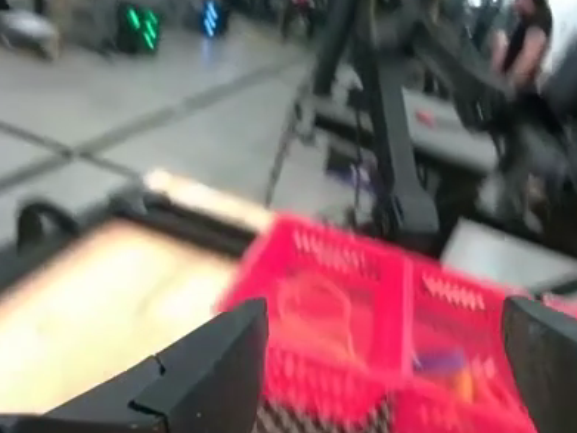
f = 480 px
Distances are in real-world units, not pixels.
> Please give distance of the point at x=102, y=135 from the point at x=52, y=73.
3.5ft
> Please give distance of the point at x=266, y=149 from the point at x=567, y=359.
11.5ft
> Please give distance of the point at x=96, y=149 from the point at x=229, y=111.
4.8ft
> Tell me the distance from the camera to the point at x=52, y=73.
12.0ft
> quick check: the point at x=102, y=135 or the point at x=229, y=111 closer to cam?
The point at x=102, y=135
